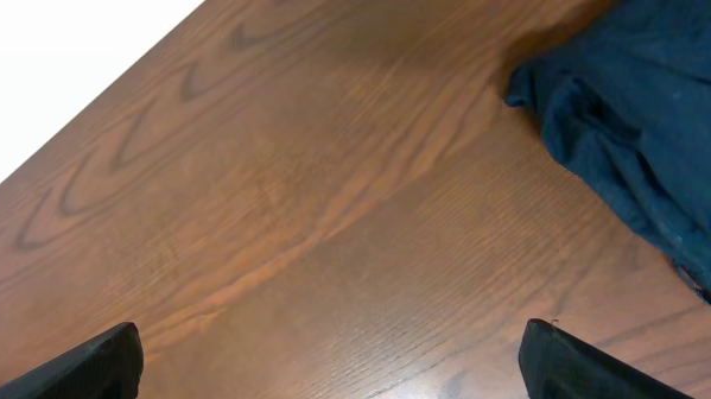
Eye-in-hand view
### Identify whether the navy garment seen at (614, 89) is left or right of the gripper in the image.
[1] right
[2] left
1

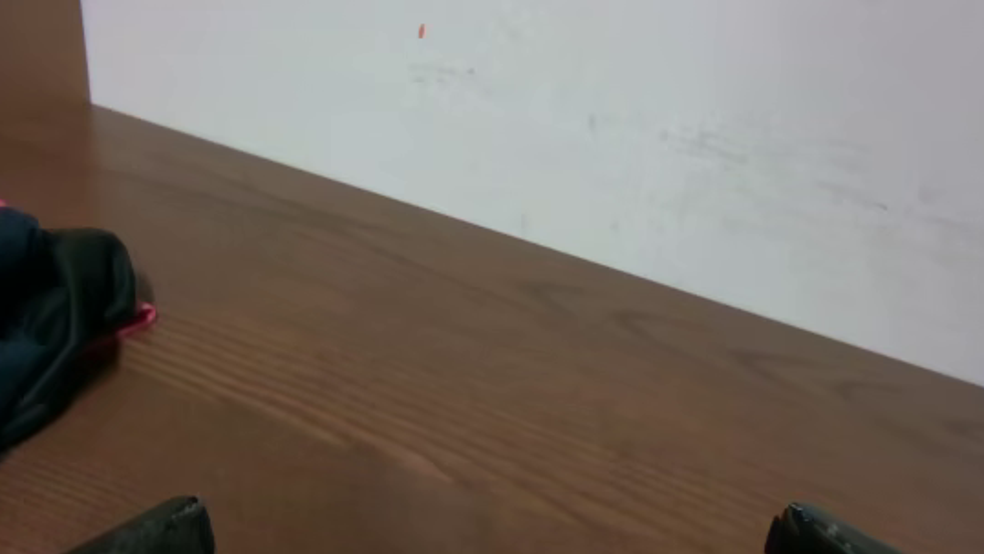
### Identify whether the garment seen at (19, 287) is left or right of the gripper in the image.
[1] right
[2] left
2

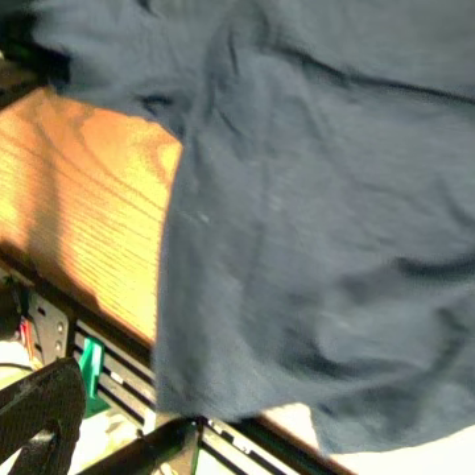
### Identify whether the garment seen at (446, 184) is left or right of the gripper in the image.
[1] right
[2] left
1

